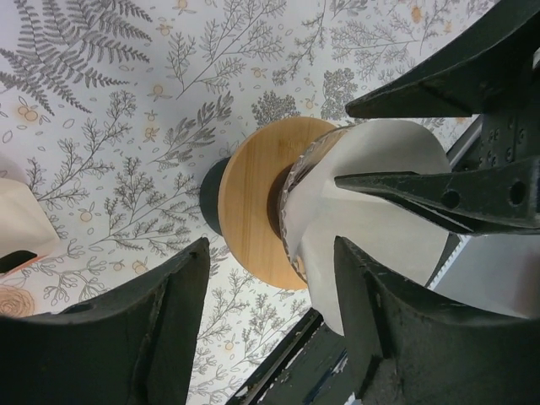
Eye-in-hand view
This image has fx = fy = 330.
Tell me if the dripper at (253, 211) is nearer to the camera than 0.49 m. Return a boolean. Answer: true
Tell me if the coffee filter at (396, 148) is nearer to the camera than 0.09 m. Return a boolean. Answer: false
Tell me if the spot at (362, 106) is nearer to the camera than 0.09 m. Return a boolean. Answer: false
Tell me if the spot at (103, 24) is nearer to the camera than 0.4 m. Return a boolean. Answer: true
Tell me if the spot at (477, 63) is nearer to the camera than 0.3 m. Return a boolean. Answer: true
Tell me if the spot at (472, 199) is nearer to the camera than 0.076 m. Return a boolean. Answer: false
